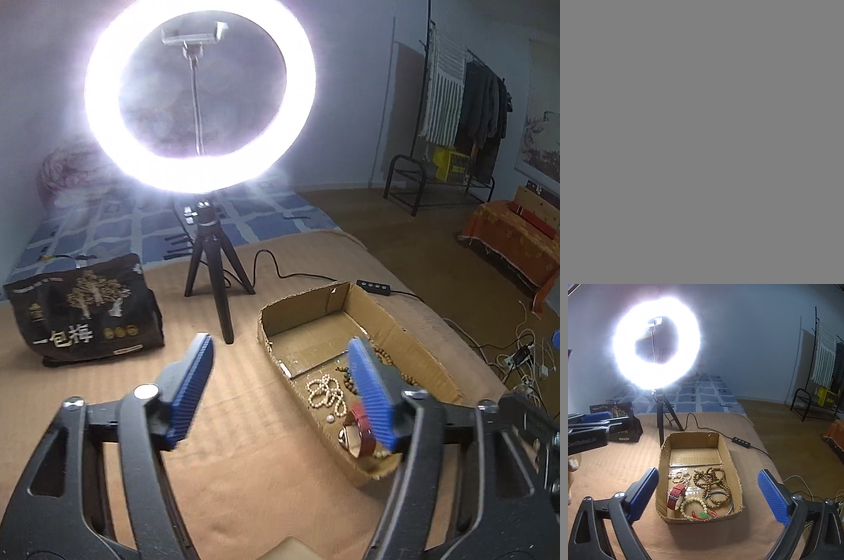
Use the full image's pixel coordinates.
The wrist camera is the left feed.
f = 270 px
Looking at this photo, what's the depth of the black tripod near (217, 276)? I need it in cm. Estimated at 36.0 cm.
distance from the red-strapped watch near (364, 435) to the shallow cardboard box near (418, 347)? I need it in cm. I'd say 15.4 cm.
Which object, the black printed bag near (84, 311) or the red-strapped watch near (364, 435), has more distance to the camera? The more distant is the black printed bag.
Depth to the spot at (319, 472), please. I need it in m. Around 0.239 m.
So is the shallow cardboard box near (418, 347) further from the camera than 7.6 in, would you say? Yes.
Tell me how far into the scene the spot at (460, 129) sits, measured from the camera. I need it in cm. Looks like 155.4 cm.
